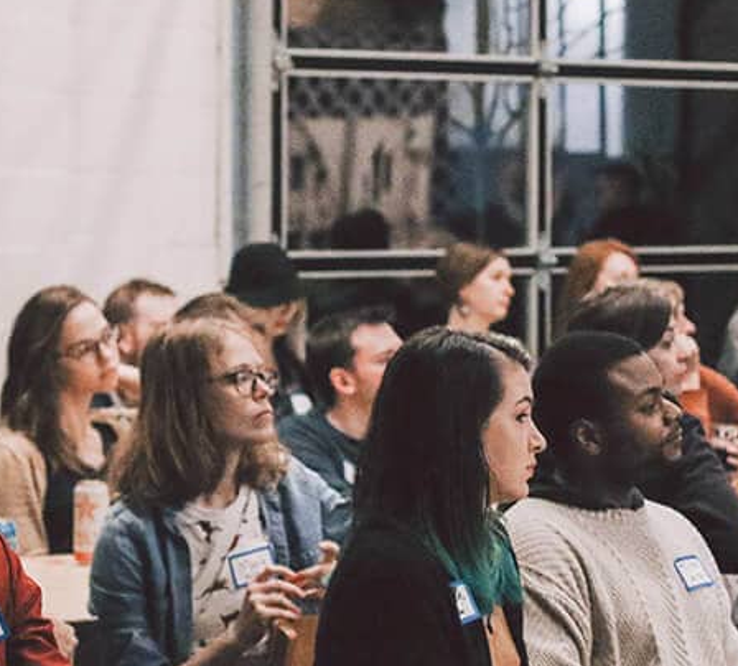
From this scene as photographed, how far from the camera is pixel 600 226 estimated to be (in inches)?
636

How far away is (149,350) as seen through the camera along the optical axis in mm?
7788

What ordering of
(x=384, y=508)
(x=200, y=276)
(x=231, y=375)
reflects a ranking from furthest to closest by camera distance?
(x=200, y=276) → (x=231, y=375) → (x=384, y=508)

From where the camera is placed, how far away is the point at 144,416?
304 inches

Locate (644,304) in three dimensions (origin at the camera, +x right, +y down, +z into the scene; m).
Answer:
(0.69, -0.07, 9.22)

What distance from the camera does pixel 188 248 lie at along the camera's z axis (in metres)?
14.3

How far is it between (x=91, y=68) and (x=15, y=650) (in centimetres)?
883

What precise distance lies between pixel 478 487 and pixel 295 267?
7.65 meters

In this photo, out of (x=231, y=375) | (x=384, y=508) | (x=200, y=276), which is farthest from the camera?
(x=200, y=276)

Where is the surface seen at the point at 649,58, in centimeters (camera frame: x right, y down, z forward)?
(124, -121, 1633)

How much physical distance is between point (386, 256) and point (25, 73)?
92.9 inches

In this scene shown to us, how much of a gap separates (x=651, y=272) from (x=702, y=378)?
3.80 m

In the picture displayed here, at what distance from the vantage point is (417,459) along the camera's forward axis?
6288mm

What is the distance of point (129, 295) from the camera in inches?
482

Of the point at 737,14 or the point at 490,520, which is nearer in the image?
the point at 490,520

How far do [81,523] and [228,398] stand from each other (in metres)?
1.98

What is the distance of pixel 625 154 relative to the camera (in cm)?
1633

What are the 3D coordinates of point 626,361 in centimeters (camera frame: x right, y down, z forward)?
(49, 6, 705)

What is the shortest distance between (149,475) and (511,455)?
146cm

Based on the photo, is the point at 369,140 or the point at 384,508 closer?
the point at 384,508

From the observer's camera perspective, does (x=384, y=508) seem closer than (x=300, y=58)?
Yes

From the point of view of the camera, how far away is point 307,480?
27.6ft

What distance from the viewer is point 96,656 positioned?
342 inches
